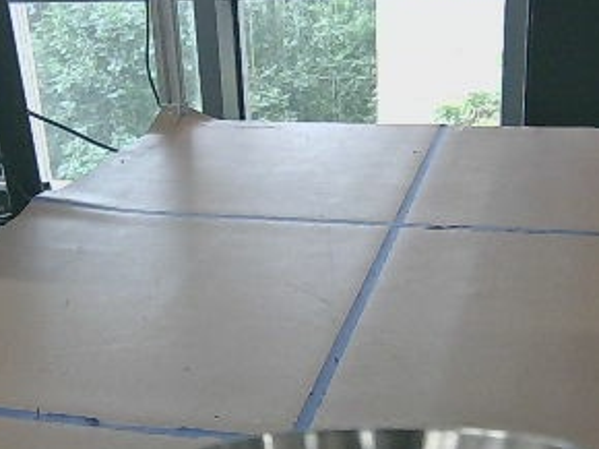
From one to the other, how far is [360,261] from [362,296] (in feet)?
0.255

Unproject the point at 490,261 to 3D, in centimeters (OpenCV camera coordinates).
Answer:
(17.0, 3.3, 85.4)

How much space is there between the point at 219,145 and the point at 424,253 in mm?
460

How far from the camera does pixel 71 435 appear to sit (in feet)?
1.996

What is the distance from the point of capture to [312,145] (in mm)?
1245

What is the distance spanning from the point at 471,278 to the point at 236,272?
207 mm

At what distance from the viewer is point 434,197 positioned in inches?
40.42

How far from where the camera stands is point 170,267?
873mm

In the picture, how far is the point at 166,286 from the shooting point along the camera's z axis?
832mm

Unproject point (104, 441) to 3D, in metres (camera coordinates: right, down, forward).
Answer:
(-0.123, 0.137, 0.599)

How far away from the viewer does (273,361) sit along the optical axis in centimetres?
69.2

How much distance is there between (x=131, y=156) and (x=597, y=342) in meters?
0.714

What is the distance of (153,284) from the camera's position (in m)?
0.839

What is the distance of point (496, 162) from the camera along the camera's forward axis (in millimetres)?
1140

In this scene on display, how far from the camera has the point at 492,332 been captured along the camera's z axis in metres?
0.725

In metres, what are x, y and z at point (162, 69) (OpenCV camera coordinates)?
(-0.193, -0.217, 1.368)
